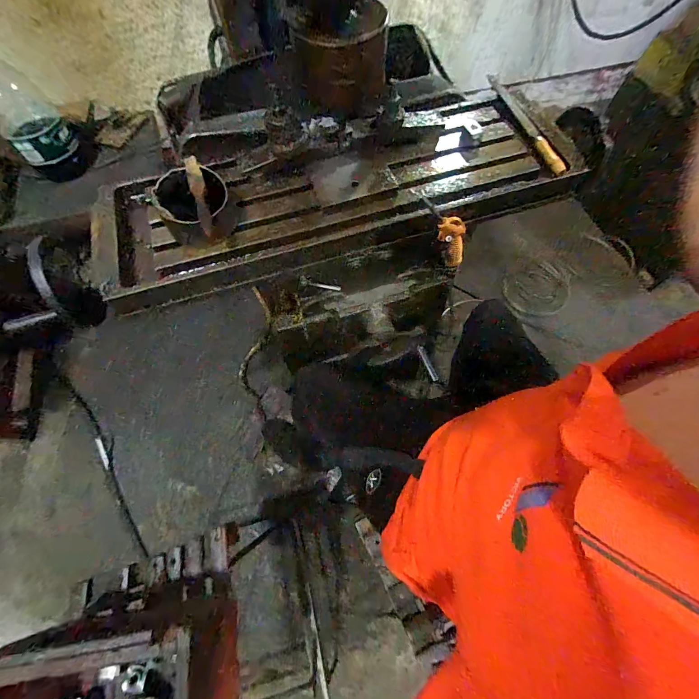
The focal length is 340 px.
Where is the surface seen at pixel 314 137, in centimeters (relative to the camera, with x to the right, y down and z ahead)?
(-5.7, -34.2, 55.8)

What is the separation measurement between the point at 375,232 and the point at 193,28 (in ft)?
4.38

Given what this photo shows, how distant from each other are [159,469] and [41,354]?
634 millimetres

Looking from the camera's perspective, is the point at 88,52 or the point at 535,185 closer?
the point at 535,185

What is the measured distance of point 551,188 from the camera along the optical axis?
1.850 feet

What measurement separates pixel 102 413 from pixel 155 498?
1.328 feet

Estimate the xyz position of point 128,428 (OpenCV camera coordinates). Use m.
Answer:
(-0.821, 0.294, 1.279)

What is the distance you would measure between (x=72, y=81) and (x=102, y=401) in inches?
50.95

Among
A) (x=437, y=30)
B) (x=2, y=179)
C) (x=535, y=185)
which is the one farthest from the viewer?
(x=437, y=30)

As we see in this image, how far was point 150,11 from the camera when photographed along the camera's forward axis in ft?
3.91

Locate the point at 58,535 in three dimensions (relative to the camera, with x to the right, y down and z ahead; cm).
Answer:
(-103.2, 66.0, 122.3)

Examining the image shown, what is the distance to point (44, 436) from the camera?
50.81 inches

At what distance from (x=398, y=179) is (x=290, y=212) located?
0.19 metres

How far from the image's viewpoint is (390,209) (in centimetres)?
55.6

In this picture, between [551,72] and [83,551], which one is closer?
[83,551]

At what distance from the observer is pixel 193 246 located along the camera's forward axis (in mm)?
526

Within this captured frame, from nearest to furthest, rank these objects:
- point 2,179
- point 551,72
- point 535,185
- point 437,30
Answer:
point 535,185, point 2,179, point 437,30, point 551,72

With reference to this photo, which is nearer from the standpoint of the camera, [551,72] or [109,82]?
[109,82]

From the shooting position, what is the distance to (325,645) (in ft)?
3.31

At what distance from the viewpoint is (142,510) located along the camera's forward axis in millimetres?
1160

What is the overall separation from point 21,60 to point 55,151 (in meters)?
0.55

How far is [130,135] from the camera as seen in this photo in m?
1.28

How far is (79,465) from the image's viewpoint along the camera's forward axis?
1305 millimetres
